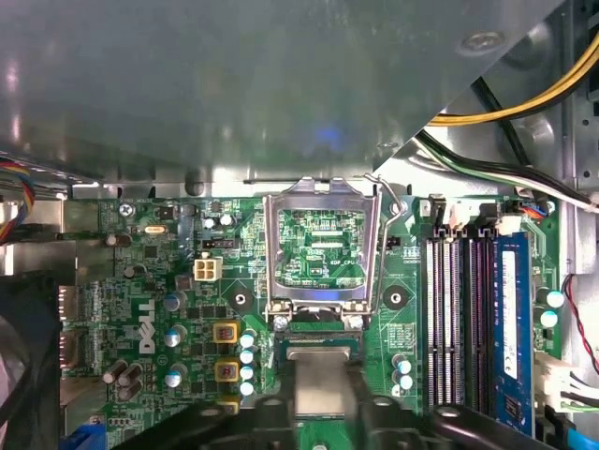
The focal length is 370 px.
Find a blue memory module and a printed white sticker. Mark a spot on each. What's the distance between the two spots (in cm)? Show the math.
Blue memory module: pixel (512, 330), depth: about 15.6 cm
Printed white sticker: pixel (508, 257), depth: about 15.8 cm
Gap in the image plane: about 3.1 cm
Depth gap = 15.8 - 15.6 = 0.2 cm
Distance = sqrt(gap in the image plane^2 + depth gap^2) = sqrt(3.1^2 + 0.2^2) = 3.1 cm
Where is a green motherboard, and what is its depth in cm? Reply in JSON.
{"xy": [153, 297], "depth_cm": 18.1}
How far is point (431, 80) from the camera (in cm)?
6.6
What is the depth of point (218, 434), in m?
0.087
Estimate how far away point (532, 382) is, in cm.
14.5
